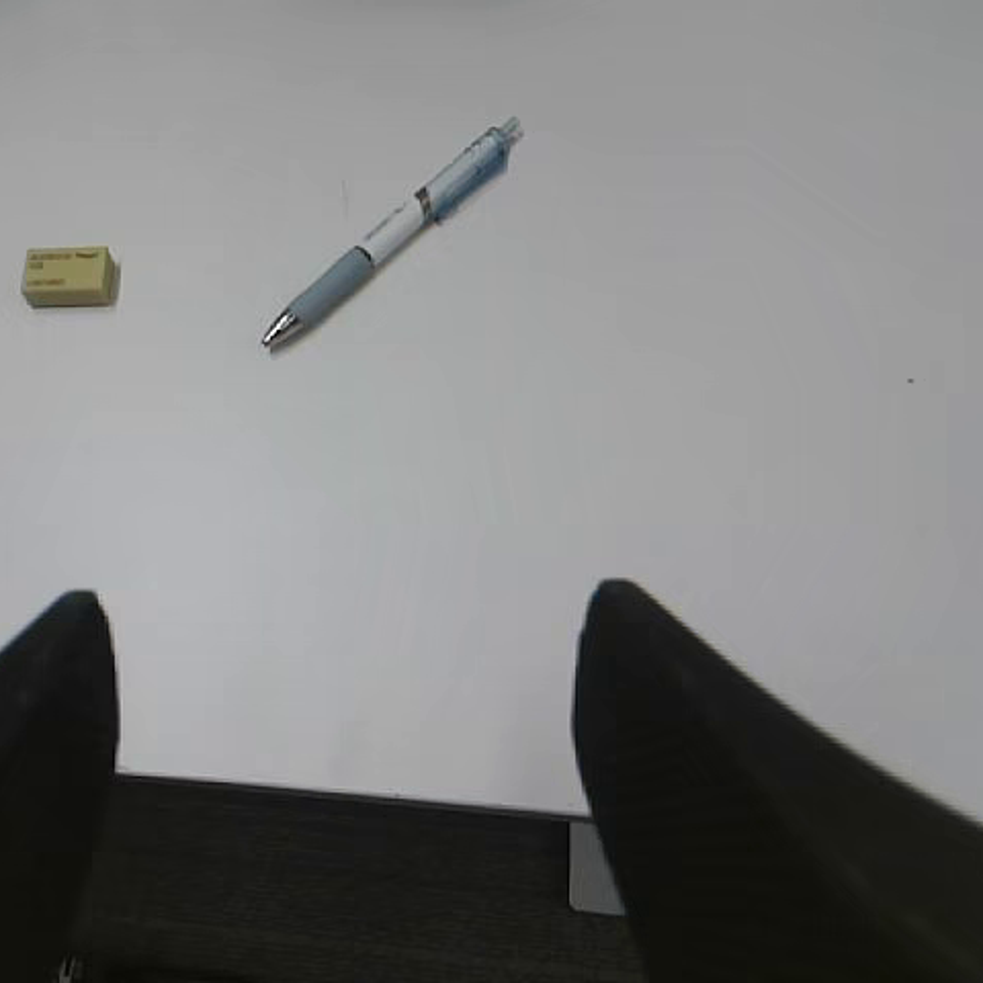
How much more must the gripper move forward for its fingers to be level with the blue pen, in millimeters? 291mm
How much more must the gripper move forward for its fingers to be level with the eraser, in millimeters? 282mm
Where does the eraser sit laterally compared with the fingertips, in millimeters? Left: 100mm
